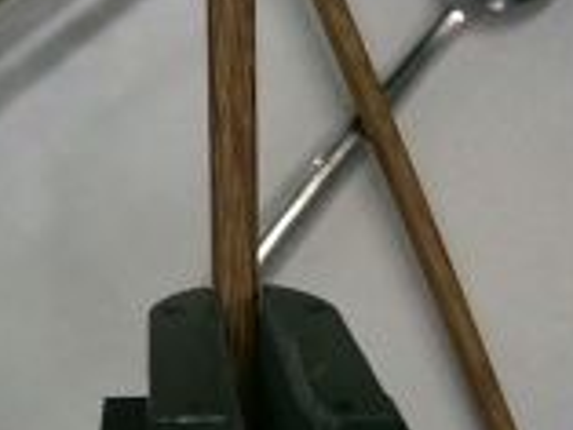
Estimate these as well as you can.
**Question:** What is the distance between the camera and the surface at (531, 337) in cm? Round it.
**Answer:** Around 20 cm

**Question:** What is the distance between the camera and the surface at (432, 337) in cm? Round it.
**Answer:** Around 20 cm

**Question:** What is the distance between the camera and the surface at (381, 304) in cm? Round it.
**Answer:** Around 20 cm

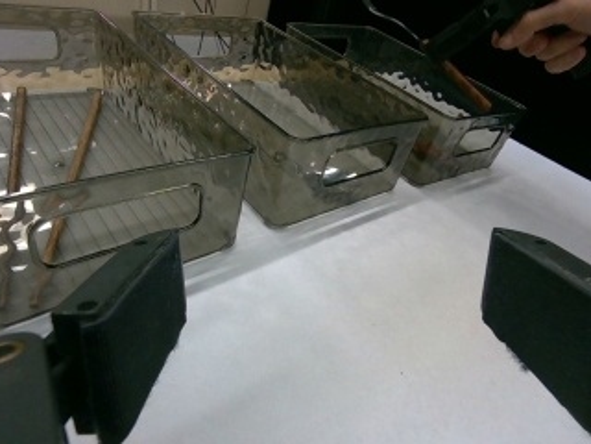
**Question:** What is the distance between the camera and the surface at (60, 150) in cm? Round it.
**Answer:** Around 31 cm

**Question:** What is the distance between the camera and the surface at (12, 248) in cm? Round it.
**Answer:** Around 17 cm

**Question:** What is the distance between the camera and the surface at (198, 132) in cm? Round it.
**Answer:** Around 28 cm

